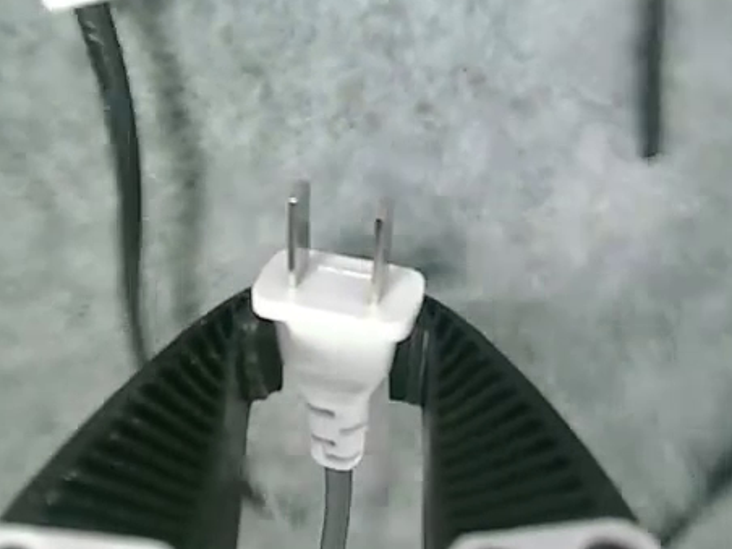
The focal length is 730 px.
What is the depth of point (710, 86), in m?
0.12
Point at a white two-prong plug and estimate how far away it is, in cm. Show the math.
Position in the image: (342, 310)
Opposite edges: (253, 295), (392, 349)
Size in the image = sqrt((392 - 253)**2 + (349 - 295)**2) = 149 px
True size ~ 2.4 cm
Distance from the camera = focal length * true size / size in the image = 730 * 2.4 / 149 = 11.8 cm
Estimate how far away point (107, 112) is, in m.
0.12
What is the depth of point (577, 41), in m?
0.12
